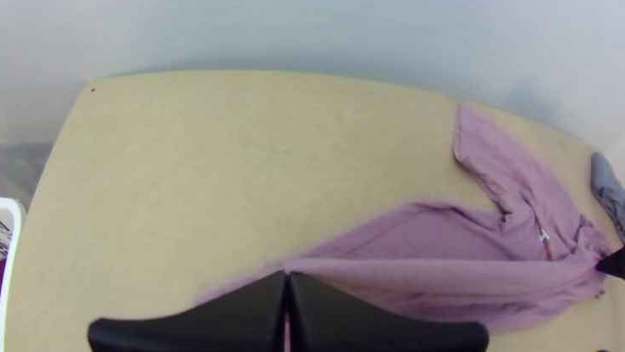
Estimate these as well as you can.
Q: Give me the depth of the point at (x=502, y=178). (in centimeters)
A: 36.0 centimeters.
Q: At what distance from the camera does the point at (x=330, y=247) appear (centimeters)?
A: 27.1 centimeters.
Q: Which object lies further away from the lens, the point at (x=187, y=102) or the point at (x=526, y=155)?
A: The point at (x=526, y=155).
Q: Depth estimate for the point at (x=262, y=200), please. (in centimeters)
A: 28.7 centimeters.
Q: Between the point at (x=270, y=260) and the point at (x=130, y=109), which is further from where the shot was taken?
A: The point at (x=130, y=109).
